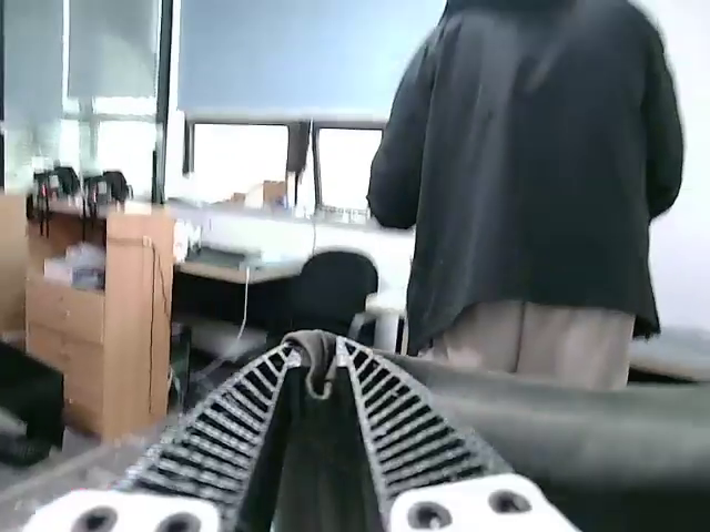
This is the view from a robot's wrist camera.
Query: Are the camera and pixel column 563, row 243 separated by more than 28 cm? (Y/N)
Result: Y.
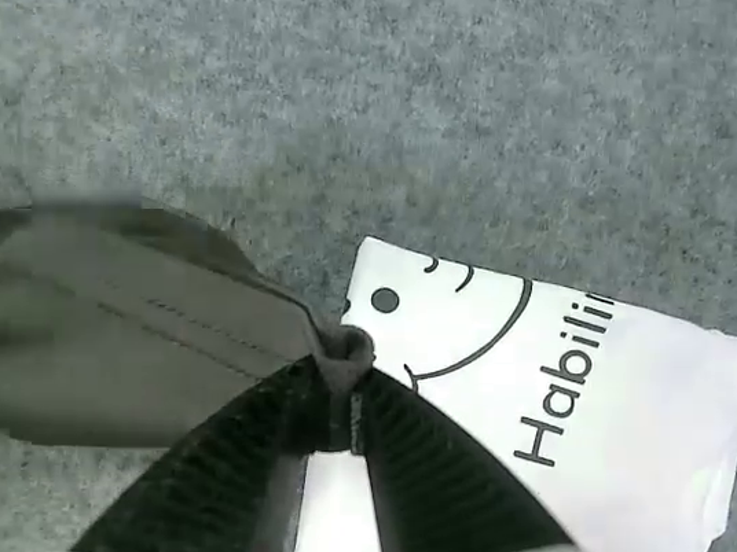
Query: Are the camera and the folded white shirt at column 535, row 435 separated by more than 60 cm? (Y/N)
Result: N.
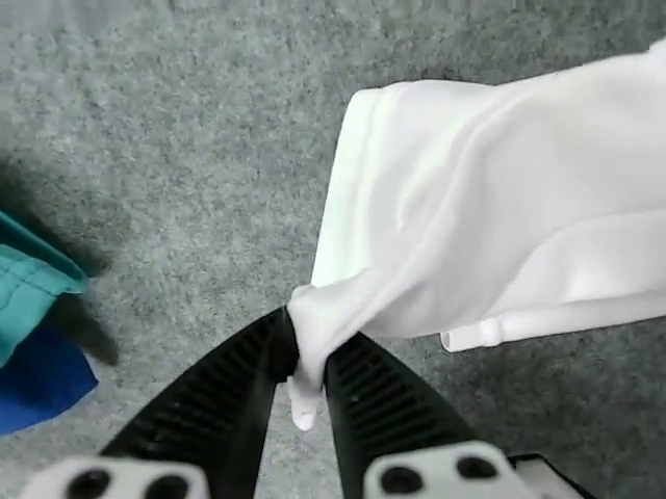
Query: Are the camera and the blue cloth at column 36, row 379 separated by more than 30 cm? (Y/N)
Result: N.
